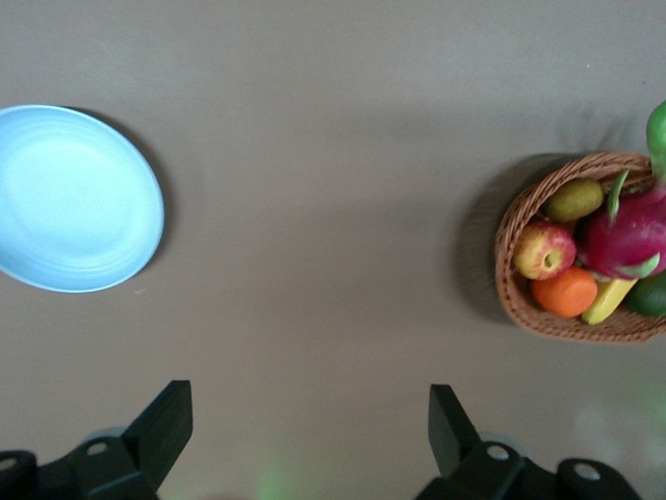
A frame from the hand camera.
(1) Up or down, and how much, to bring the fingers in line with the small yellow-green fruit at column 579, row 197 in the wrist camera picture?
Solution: Just 101 mm up.
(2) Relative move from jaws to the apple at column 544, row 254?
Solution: Move 255 mm to the right, 35 mm up and 313 mm forward.
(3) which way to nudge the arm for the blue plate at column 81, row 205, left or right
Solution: For the blue plate at column 81, row 205, it's left.
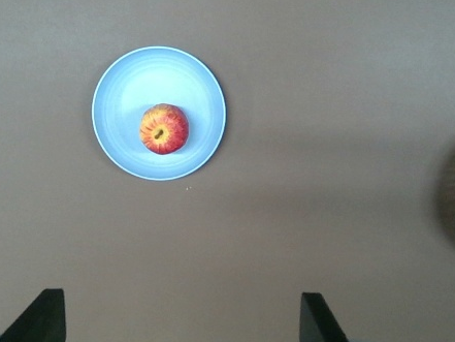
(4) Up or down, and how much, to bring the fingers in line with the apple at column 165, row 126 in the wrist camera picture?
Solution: Just 80 mm up.
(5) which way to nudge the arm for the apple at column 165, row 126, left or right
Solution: For the apple at column 165, row 126, it's left.
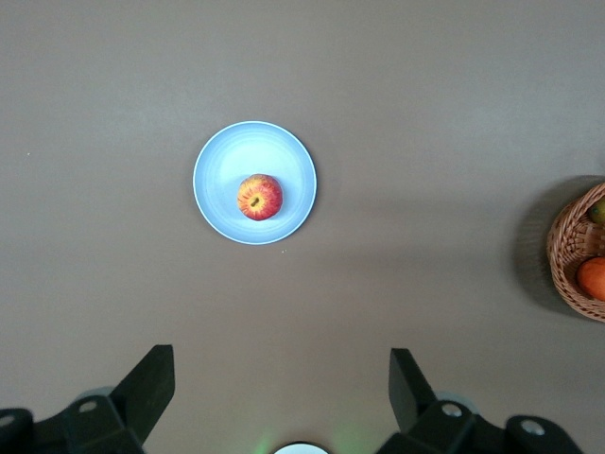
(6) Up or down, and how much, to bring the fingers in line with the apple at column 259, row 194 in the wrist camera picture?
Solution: Just 83 mm up.
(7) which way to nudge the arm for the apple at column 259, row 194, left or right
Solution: For the apple at column 259, row 194, it's left.
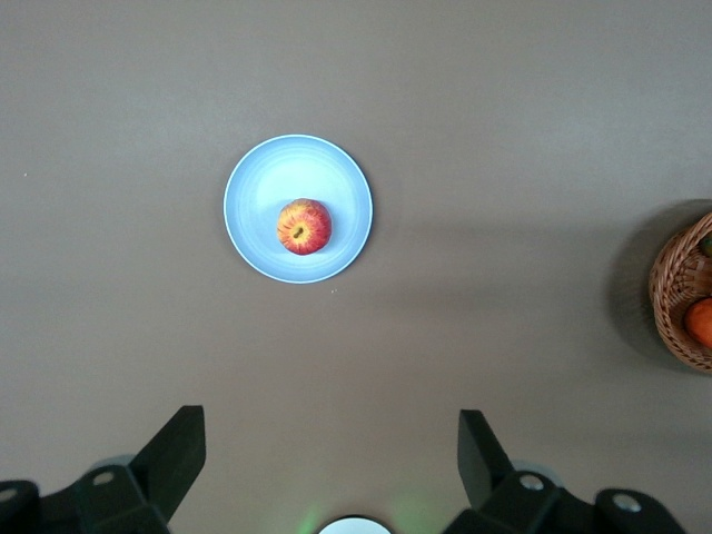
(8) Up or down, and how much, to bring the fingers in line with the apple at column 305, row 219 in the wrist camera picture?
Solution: Just 94 mm up.
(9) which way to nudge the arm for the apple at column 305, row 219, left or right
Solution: For the apple at column 305, row 219, it's left.
